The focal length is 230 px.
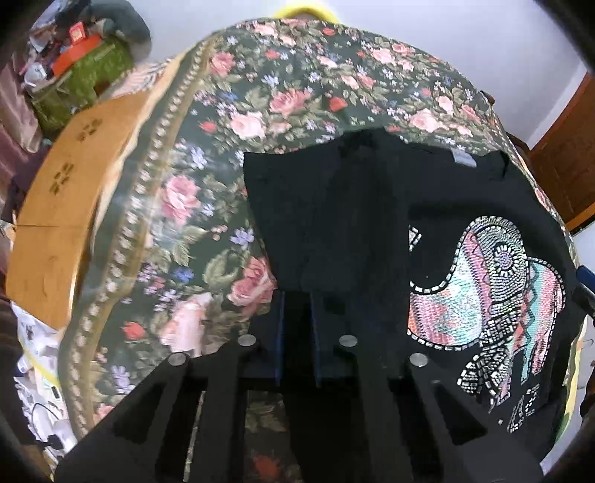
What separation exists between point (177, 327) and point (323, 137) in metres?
0.230

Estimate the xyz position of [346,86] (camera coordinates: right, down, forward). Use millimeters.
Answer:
(76, -243, 298)

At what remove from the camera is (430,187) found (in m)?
0.148

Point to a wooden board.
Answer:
(63, 208)

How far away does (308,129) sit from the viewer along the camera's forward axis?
24.4cm

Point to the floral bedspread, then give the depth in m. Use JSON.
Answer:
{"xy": [260, 112], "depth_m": 0.299}

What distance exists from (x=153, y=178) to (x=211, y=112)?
129mm

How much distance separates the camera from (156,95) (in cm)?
28.2

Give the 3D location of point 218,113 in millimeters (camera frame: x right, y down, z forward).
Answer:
(-114, -179, 275)

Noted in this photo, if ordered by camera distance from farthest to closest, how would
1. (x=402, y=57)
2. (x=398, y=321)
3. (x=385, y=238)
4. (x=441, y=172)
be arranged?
(x=402, y=57)
(x=441, y=172)
(x=385, y=238)
(x=398, y=321)

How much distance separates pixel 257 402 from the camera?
110 mm

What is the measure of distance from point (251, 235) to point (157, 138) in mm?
196

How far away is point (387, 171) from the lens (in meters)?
0.155

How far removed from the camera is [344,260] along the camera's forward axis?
0.134m

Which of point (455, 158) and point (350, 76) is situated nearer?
point (455, 158)

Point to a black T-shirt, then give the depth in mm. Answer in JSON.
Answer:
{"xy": [335, 223], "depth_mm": 147}

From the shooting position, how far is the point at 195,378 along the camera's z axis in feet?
0.199

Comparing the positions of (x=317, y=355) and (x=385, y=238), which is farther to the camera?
(x=385, y=238)

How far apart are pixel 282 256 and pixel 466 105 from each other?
0.526 metres

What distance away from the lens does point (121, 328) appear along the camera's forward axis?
0.142m
